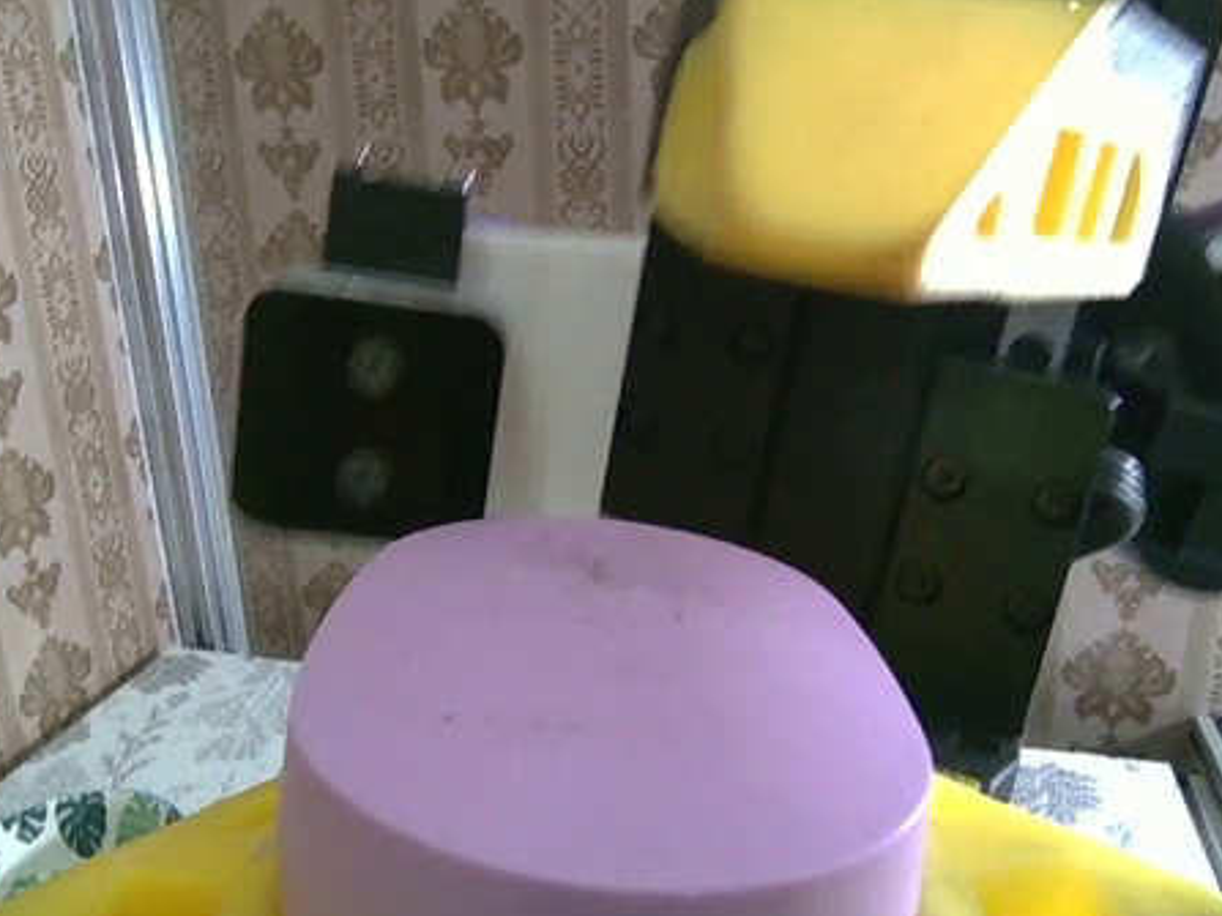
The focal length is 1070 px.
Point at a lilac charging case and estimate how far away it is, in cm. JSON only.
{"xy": [605, 786], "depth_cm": 5.5}
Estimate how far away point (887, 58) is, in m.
0.081
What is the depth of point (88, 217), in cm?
74.1
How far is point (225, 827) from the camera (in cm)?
7.8
